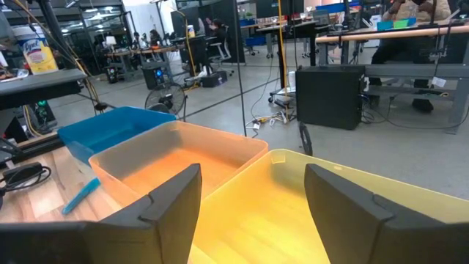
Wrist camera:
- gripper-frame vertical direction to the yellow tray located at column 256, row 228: down
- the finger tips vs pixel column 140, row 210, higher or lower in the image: higher
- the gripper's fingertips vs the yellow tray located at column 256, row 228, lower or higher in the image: higher
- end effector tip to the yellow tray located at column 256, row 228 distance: 8.4 inches
